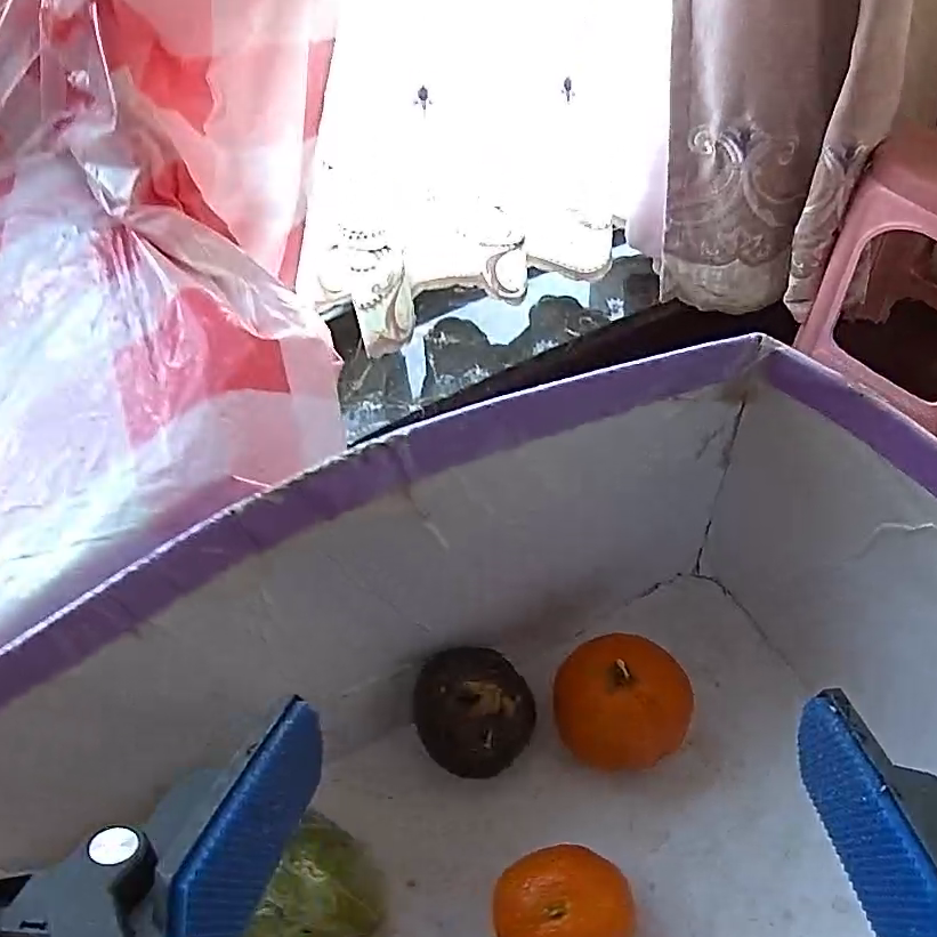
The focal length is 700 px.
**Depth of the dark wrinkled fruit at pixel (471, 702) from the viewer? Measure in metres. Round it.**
0.21 metres

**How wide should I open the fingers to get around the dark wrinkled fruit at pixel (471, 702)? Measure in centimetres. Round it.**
4 centimetres

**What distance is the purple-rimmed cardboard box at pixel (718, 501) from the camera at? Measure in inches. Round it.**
9 inches

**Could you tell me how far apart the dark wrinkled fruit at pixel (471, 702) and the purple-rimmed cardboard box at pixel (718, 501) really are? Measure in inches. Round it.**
4 inches

